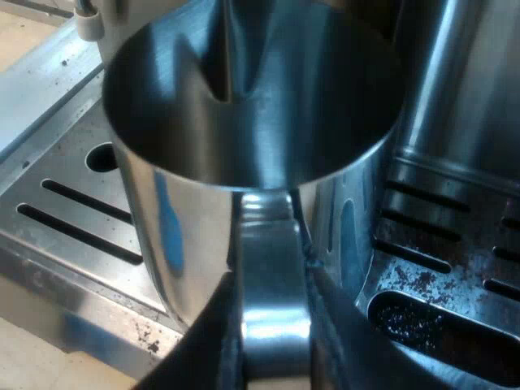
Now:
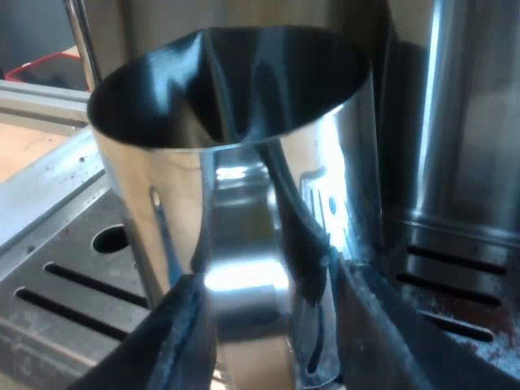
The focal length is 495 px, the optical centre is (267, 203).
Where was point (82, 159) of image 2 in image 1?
[64, 63]
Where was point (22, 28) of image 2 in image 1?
out of view
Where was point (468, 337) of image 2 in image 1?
[429, 268]
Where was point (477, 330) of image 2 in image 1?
[438, 262]
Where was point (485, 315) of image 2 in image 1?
[449, 250]
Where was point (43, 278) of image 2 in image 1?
[42, 194]
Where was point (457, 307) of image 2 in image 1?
[425, 241]
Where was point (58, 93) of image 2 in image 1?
out of view
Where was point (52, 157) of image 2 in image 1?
[32, 58]
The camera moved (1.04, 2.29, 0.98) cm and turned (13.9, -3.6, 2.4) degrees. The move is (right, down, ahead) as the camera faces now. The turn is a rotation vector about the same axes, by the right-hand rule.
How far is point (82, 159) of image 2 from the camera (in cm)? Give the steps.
Same point in image 1: (64, 63)
Lens distortion: small
Without the rotation = (64, 63) rotated by (-13.9, 3.6, -2.4) degrees = (103, 196)
Parallax in y = 196 − 159 = 37 px
Pixels from centre = 196 − 203 = -7 px
Depth = (focal length × move down − pixels from centre × move ahead) / parallax = (495 × 2.29 − (-7) × 0.98) / 37 = (1133.55 − (-6.86)) / 37 = 1140.41 / 37 = 30.8 cm
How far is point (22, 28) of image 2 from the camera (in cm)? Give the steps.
Same point in image 1: out of view, so can't triangulate
Depth by eye ≈ 97.1 cm
